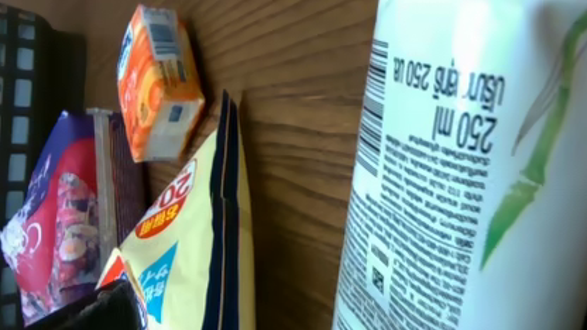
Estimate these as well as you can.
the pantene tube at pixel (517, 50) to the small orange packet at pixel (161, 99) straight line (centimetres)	19.7
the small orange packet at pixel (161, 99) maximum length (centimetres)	8.5
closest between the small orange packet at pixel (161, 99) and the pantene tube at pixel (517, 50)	pantene tube
